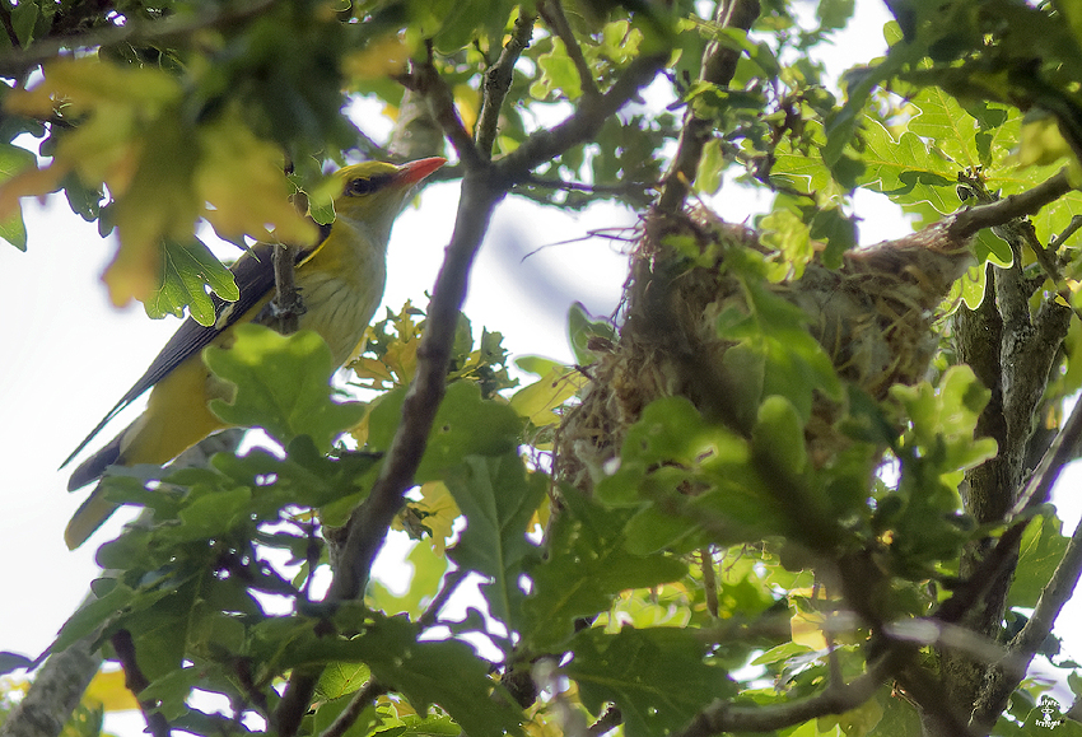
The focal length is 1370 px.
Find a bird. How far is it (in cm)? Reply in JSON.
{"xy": [325, 309], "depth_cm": 64.6}
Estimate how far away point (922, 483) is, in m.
0.334
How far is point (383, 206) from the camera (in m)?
0.707
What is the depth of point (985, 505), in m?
0.479
